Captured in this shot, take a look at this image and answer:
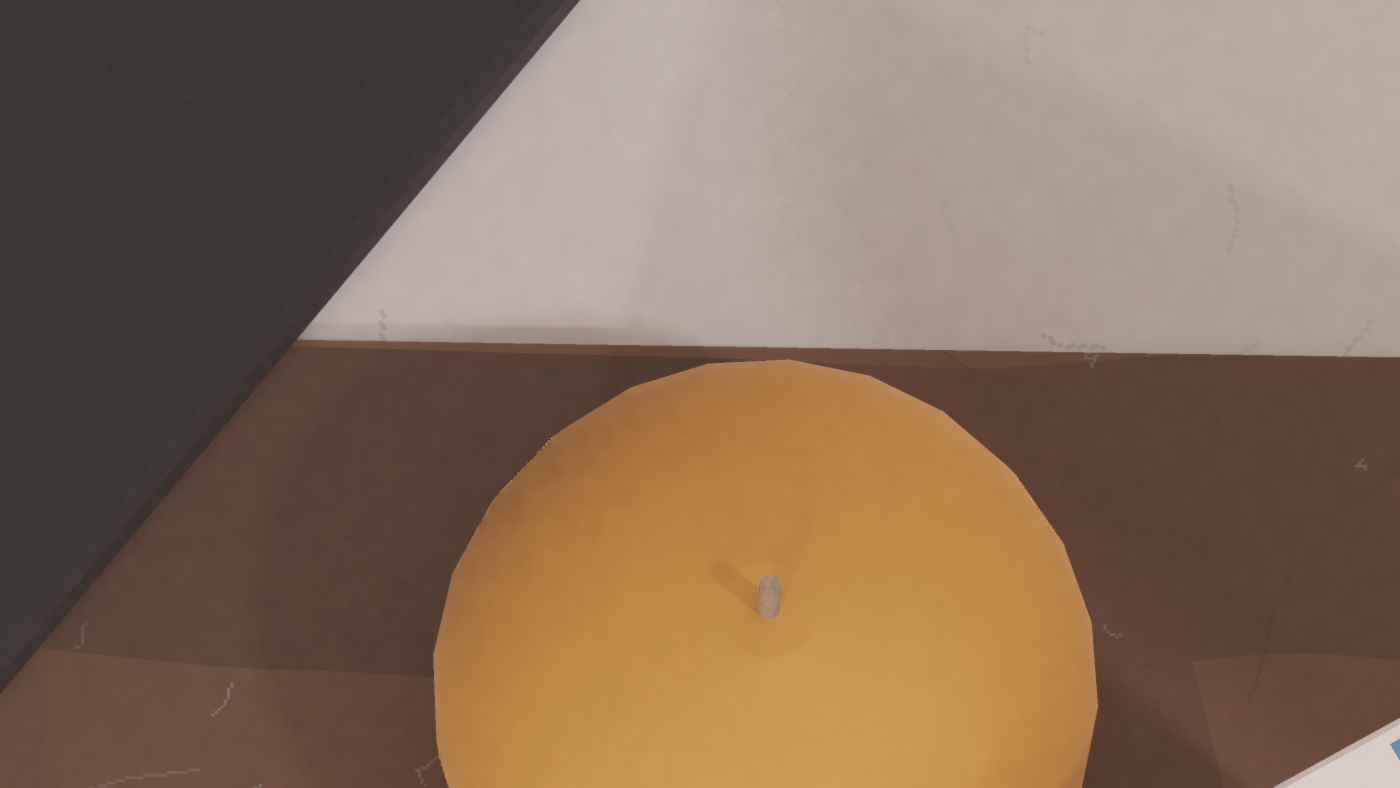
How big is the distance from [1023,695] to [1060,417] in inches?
3.23

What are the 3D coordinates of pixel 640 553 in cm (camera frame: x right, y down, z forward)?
(-0.7, 1.8, 68.6)

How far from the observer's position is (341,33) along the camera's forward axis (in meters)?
0.771

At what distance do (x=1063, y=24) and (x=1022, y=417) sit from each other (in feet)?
0.181

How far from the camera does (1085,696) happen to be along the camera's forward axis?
27.72 inches

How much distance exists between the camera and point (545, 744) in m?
0.687

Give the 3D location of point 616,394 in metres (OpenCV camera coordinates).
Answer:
(-0.011, 0.000, 0.767)

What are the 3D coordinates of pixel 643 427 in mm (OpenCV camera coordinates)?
(-7, 4, 699)

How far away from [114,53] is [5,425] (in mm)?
52

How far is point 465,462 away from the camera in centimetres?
76.4

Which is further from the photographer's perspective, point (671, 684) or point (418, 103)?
point (418, 103)

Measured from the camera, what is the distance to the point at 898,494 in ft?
2.266

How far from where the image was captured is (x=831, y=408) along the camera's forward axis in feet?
2.293

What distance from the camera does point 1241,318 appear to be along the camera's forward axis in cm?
77.1

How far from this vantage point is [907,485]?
2.271 feet

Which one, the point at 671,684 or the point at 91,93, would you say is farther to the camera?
the point at 91,93

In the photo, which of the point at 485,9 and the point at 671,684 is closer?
the point at 671,684

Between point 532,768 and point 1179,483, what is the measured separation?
0.115 m

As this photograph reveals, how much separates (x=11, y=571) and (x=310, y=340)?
0.167 ft

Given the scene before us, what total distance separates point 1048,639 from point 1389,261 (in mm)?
103

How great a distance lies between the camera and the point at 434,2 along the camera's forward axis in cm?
77.2
